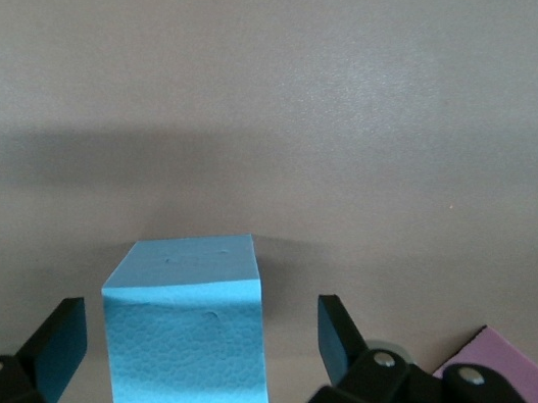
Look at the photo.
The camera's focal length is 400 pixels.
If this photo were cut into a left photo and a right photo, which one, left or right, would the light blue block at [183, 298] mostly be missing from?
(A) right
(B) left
(A)
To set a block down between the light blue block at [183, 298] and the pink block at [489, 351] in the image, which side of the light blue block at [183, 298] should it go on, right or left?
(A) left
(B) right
(B)
